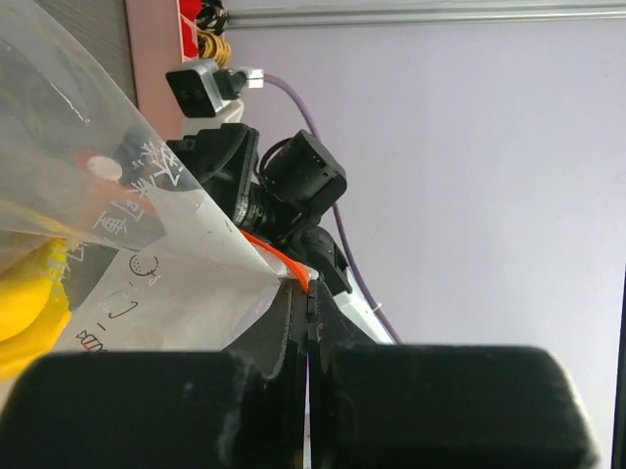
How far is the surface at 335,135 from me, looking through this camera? Close to 79.7 centimetres.
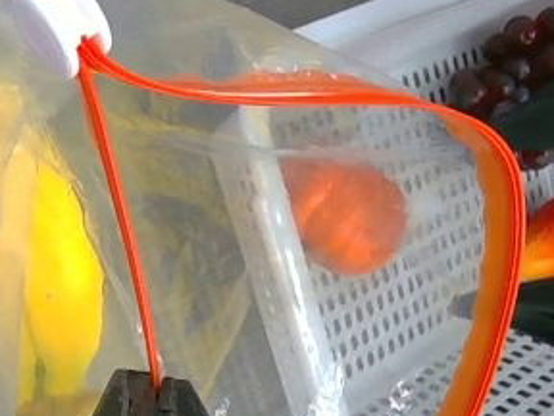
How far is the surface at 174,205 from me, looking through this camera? Close to 36.3 centimetres.
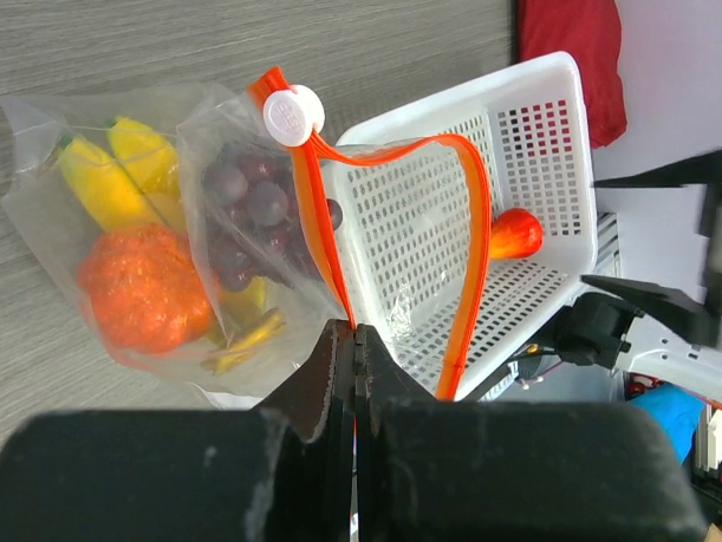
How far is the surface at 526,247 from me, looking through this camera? Close to 55.5 centimetres.
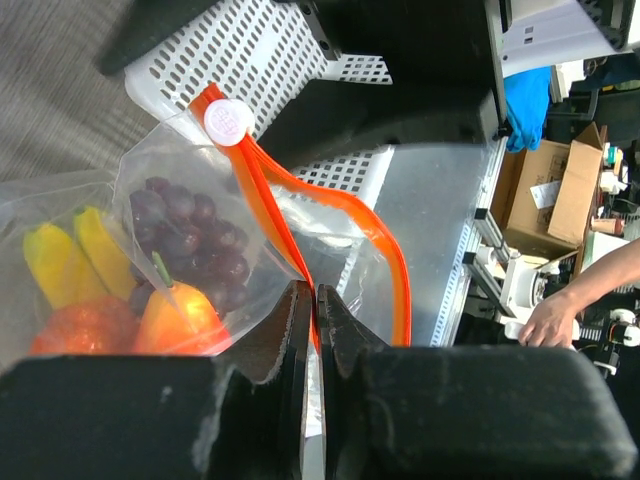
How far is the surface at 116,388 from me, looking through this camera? Close to 3.3 centimetres.
